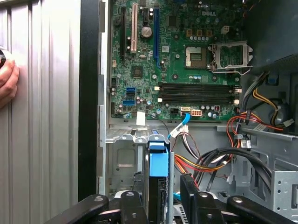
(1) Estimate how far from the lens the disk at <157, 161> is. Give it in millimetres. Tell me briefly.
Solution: The camera is 207 millimeters from the disk at <157, 161>.
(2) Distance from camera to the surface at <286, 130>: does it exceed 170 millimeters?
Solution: yes
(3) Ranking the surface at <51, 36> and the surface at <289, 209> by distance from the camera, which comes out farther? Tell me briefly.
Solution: The surface at <51, 36> is further away.
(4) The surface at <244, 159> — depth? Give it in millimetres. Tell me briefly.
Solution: 309 millimeters from the camera.
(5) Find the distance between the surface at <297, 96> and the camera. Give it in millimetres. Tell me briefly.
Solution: I'd estimate 346 millimeters.
